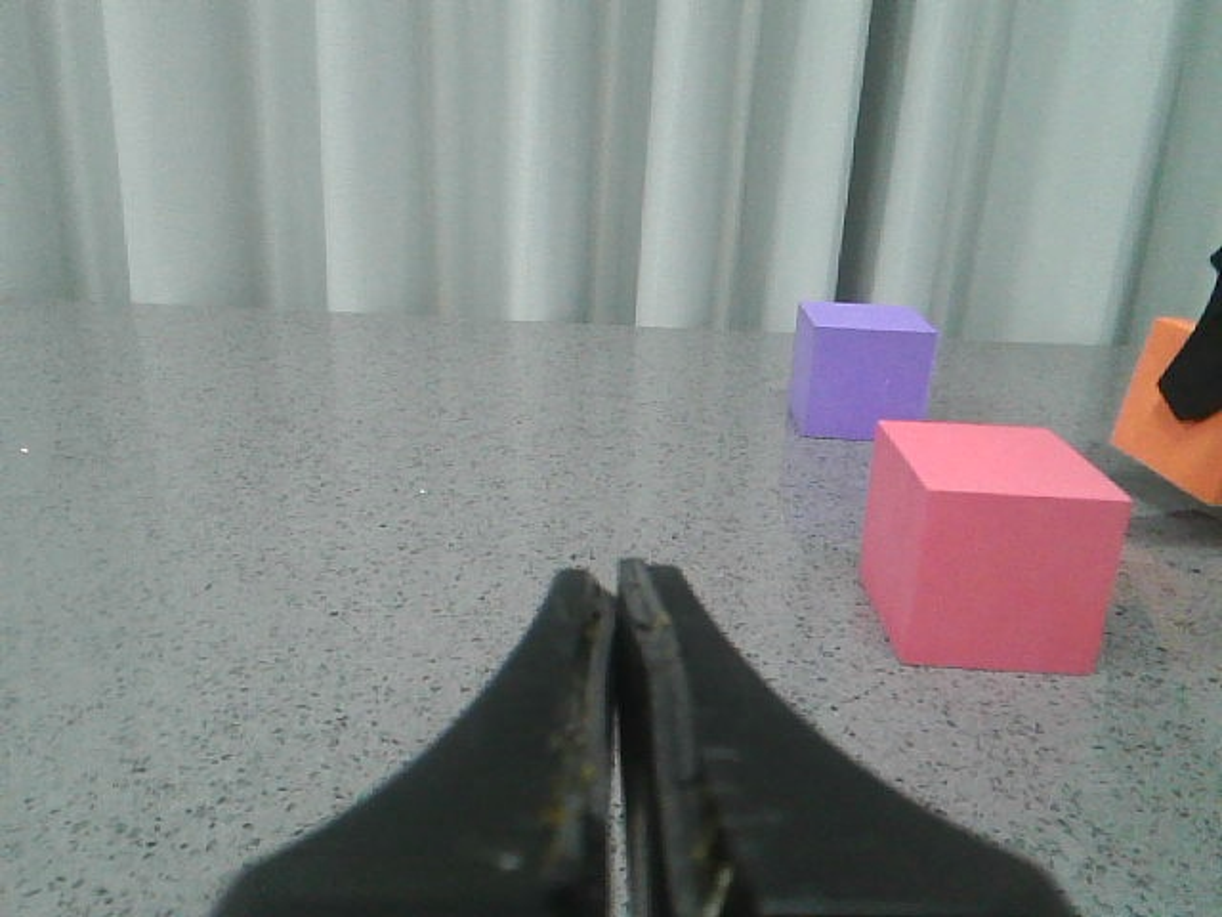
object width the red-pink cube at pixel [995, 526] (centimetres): 8.3
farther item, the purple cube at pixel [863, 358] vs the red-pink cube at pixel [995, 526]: purple cube
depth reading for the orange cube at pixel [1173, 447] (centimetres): 40.6
